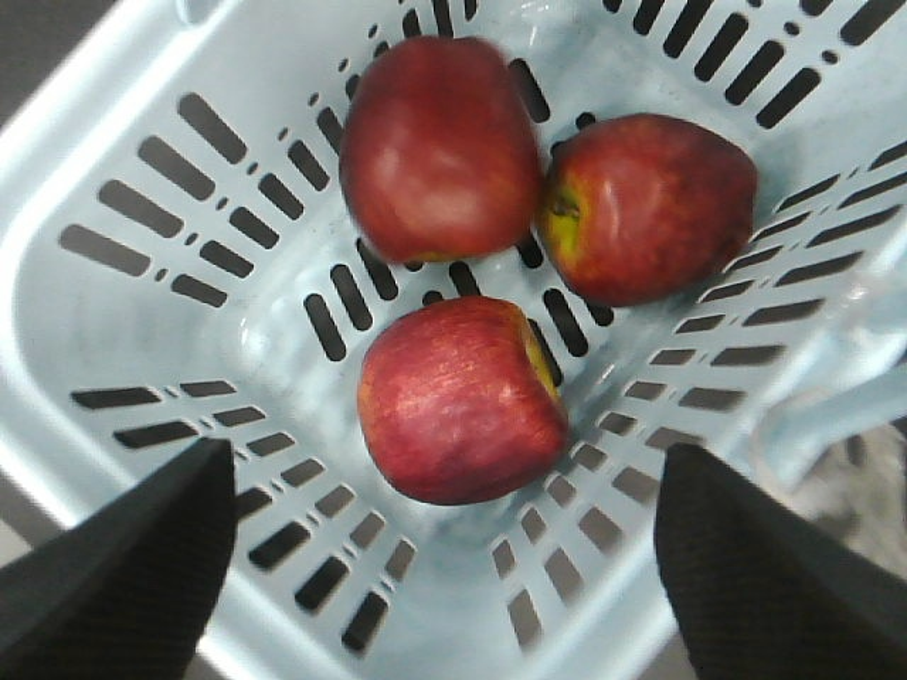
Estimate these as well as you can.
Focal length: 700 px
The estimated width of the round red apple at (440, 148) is 72mm.
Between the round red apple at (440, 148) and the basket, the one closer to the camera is the round red apple.
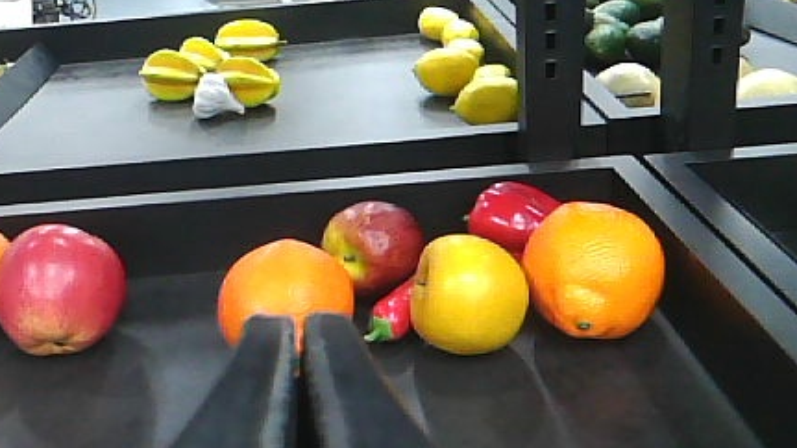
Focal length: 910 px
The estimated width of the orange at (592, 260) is 91mm.
